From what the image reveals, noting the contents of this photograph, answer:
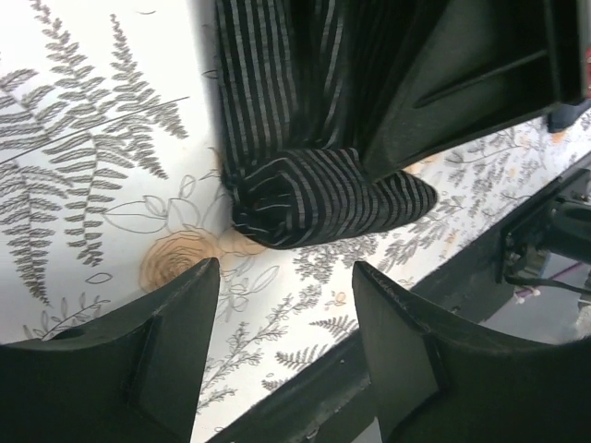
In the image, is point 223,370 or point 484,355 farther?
point 223,370

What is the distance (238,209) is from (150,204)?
0.04m

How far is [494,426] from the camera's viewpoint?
2.11 inches

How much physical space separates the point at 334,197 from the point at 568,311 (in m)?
0.70

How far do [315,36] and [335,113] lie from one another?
0.106 ft

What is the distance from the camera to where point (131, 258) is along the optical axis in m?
0.15

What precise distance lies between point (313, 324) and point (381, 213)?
4.10 inches

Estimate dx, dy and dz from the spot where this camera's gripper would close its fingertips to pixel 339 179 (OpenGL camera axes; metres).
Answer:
(0.023, 0.037, -0.005)

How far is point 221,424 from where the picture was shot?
21.8cm

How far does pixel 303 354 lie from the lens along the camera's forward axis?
24.2cm

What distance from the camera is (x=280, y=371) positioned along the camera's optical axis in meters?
0.23

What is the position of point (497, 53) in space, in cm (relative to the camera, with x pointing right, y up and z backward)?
(8.2, 6.7, -14.0)

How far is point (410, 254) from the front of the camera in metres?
0.28

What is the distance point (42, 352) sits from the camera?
4.5 cm

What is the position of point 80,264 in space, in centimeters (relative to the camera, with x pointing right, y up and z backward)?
(-8.3, -1.6, -14.3)

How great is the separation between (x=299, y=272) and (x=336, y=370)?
103mm

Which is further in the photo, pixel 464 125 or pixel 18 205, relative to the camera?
pixel 464 125

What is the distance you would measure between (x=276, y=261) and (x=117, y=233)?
86mm

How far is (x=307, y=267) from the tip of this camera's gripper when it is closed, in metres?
0.07

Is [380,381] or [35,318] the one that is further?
[35,318]

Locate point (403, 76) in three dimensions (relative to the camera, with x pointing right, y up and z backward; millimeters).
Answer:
(45, 59, -142)

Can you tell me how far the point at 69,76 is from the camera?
12.3cm

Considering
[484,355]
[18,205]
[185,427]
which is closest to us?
[484,355]

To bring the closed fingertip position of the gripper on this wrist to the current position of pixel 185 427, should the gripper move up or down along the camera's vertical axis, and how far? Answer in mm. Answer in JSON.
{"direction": "down", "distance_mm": 41}

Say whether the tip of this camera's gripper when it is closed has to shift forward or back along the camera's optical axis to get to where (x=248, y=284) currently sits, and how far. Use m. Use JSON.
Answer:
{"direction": "forward", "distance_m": 0.047}

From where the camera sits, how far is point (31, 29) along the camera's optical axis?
0.11 meters

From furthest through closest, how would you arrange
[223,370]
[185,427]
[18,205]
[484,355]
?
[223,370] → [18,205] → [185,427] → [484,355]
